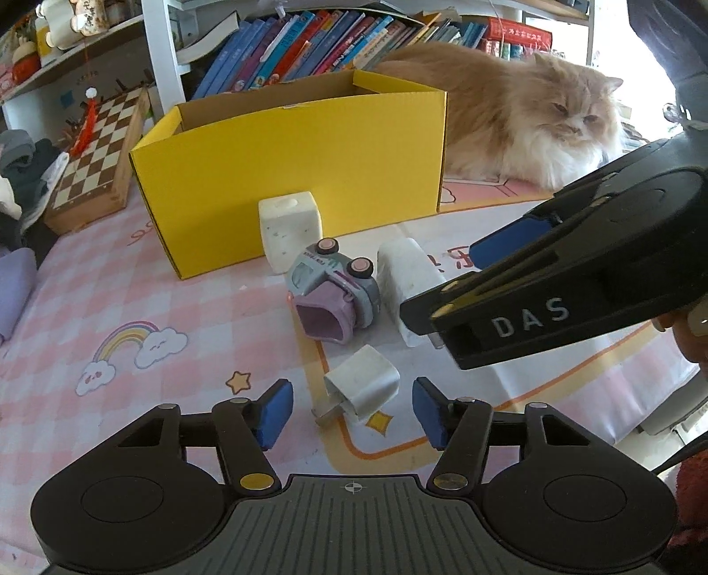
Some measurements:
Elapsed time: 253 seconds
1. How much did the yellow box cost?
Can't tell from the photo.
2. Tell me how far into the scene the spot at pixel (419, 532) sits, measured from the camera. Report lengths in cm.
About 4.5 centimeters.
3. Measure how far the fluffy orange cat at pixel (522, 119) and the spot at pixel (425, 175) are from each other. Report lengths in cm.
About 18.6 centimeters.
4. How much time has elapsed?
The elapsed time is 253 seconds.
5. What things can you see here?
I can see a yellow box, a fluffy cat, a row of books, a chessboard, a small toy vehicle, some white objects and black gripper parts.
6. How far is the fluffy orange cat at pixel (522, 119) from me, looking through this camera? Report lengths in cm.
About 31.1 centimeters.
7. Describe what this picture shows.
A black gripper reaches over a table with a pink checked cover, where small objects lie in front of an open box and a cat rests behind.
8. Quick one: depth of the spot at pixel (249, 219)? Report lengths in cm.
About 23.5 centimeters.
